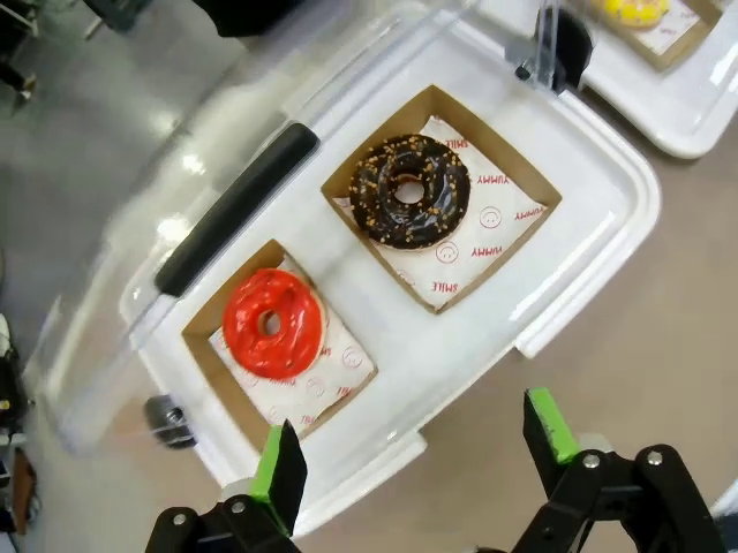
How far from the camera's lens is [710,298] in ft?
0.874

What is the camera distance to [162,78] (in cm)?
160.4

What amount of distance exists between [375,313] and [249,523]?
245mm

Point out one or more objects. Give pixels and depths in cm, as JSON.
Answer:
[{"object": "red donut", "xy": [273, 324], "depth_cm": 33.8}, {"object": "black lid handle", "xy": [236, 207], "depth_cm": 15.4}, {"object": "chocolate donut", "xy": [412, 191], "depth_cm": 32.4}]

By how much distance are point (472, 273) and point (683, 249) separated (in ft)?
0.612

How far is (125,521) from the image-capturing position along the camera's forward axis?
0.408m

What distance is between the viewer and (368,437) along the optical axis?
12.61 inches

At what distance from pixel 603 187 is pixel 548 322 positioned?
0.393 feet

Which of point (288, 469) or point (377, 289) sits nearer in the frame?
point (288, 469)

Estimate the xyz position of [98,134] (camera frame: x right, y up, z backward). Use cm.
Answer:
(-132.8, 73.2, -167.9)

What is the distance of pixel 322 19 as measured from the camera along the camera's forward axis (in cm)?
17.3

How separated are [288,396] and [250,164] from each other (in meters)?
0.241

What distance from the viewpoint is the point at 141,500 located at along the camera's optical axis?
1.292ft

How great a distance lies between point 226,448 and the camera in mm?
345

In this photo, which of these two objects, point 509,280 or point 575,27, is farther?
point 509,280

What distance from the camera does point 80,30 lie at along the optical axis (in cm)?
193.4

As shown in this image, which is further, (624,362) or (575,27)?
(624,362)

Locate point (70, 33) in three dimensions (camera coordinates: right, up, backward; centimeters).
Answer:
(-203.1, 170.2, -196.6)
